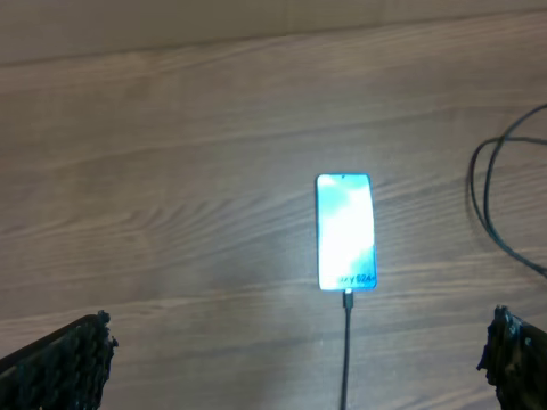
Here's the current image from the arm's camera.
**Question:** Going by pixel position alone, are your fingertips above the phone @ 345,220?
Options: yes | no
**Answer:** no

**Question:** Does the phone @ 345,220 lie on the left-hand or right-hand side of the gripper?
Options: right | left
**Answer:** right

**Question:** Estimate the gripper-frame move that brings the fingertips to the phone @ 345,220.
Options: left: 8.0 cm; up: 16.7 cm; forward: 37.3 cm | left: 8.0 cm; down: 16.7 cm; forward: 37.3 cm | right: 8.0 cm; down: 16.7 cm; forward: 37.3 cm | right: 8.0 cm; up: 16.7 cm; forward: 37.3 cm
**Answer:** right: 8.0 cm; down: 16.7 cm; forward: 37.3 cm

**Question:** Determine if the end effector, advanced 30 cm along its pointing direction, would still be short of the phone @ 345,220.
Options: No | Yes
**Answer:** Yes

